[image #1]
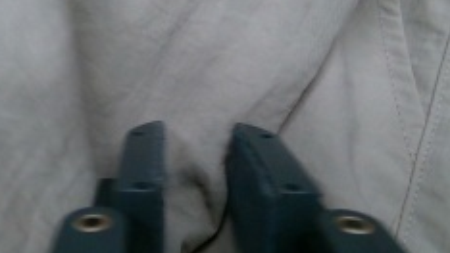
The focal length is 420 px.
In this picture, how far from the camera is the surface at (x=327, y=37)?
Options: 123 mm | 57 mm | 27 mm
123 mm
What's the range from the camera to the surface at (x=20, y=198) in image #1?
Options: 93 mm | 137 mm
93 mm
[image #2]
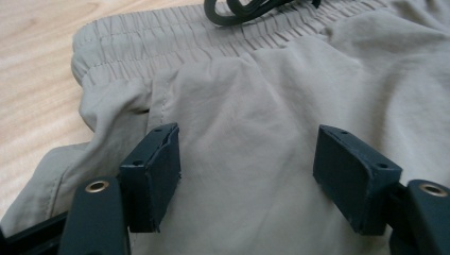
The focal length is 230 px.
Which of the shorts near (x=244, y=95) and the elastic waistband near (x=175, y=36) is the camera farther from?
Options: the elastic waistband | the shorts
the elastic waistband
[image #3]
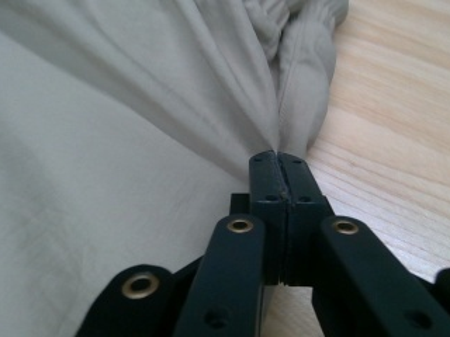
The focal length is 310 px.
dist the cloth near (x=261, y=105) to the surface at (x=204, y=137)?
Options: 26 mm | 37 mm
26 mm
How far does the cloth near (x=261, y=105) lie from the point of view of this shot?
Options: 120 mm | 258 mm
120 mm
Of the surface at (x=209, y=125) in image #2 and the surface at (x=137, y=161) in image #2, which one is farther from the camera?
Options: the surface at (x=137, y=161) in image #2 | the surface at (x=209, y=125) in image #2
the surface at (x=209, y=125) in image #2
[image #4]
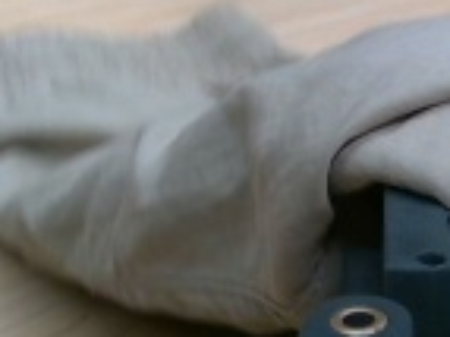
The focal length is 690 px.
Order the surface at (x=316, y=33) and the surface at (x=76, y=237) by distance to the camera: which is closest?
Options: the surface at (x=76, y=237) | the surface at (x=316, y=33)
the surface at (x=76, y=237)
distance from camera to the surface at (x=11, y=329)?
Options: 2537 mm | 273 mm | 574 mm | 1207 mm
273 mm
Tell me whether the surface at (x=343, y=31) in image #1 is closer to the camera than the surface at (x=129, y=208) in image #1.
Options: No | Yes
No
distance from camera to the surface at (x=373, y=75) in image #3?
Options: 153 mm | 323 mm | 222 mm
153 mm
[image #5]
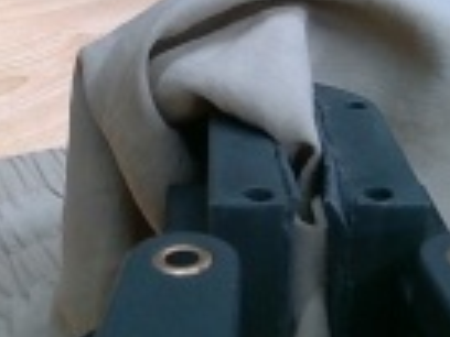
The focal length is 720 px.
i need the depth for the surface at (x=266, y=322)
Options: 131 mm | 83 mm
83 mm
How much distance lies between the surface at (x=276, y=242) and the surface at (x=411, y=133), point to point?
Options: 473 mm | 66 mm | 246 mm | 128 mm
66 mm
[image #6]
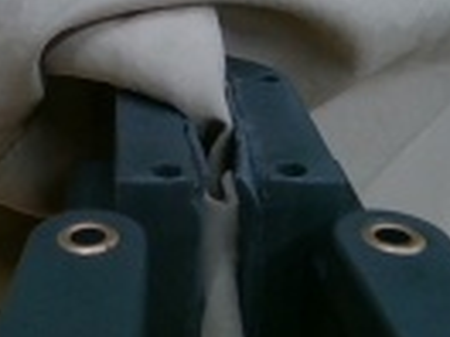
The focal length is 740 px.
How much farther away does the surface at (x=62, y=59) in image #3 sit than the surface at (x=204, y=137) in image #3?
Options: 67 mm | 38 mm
38 mm
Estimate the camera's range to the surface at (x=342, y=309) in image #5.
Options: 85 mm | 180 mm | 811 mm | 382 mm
85 mm
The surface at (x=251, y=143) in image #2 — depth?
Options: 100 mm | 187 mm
100 mm
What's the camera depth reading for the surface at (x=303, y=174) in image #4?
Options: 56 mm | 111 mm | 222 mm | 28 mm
111 mm
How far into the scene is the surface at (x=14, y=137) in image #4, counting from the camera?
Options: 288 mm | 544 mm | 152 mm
288 mm
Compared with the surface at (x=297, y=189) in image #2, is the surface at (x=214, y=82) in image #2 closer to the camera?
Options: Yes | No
No
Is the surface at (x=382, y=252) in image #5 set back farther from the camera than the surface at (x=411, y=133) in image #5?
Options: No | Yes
No
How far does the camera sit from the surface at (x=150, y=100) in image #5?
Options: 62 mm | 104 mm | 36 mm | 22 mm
104 mm
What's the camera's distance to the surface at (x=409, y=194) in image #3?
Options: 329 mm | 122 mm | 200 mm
122 mm
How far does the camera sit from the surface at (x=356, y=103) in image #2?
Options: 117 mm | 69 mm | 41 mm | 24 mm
117 mm
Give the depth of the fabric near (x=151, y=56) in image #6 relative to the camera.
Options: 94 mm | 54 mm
94 mm
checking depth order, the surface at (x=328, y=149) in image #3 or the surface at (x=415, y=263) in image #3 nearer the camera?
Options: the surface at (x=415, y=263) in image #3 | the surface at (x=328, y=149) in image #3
the surface at (x=415, y=263) in image #3
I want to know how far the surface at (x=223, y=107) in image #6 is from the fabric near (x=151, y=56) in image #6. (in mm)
11 mm
